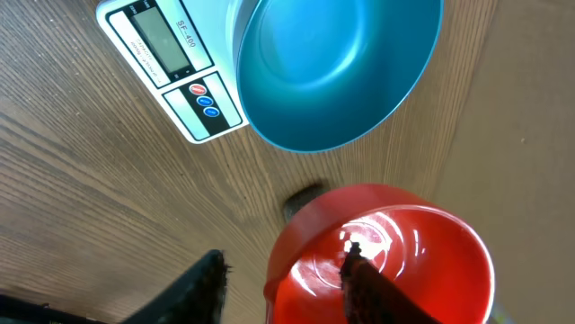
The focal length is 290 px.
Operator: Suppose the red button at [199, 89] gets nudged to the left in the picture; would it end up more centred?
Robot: No
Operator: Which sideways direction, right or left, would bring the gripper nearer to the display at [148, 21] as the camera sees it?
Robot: Left
